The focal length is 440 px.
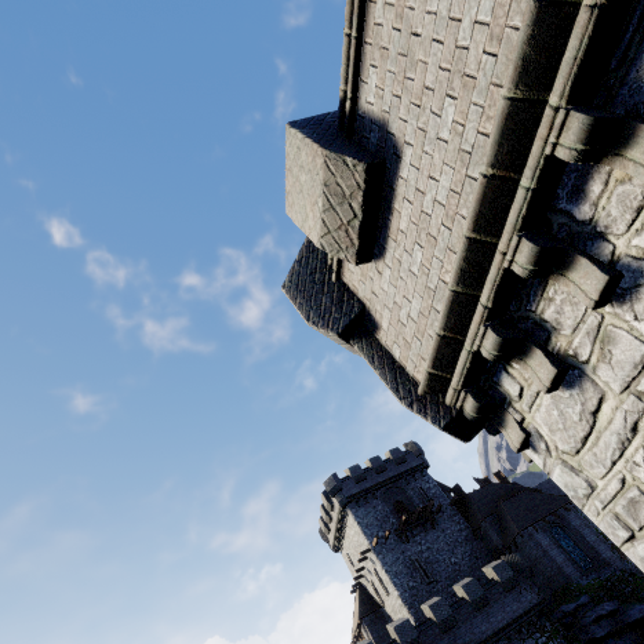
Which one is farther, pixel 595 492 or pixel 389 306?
pixel 389 306

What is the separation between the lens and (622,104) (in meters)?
3.20

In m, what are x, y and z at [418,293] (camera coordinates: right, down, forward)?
(1.17, -0.33, 5.27)

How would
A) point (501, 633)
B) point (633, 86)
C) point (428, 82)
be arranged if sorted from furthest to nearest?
point (501, 633)
point (428, 82)
point (633, 86)

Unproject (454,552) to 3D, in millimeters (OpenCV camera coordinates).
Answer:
(12362, 21358, 39476)

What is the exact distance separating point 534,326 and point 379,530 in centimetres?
4172

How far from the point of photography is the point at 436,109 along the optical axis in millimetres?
4340

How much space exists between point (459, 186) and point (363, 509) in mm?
43109

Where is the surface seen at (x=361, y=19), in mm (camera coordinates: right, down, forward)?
(456, -3294, 5012)

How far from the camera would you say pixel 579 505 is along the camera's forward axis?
4462mm

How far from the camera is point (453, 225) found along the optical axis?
4.49m

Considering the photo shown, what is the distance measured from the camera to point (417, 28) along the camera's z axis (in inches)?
171

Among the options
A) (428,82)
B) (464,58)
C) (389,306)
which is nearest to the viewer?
(464,58)

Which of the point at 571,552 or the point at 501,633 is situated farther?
the point at 571,552

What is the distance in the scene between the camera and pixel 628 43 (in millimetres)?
3092

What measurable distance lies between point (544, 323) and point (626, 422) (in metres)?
1.10

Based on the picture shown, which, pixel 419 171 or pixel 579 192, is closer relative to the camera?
pixel 579 192

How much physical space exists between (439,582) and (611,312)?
41.6 m

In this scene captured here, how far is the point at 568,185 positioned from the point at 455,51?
5.05 feet

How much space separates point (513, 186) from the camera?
3871 millimetres

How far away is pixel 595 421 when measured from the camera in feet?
12.9

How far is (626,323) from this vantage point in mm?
3488

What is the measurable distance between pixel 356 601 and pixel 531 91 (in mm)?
50912
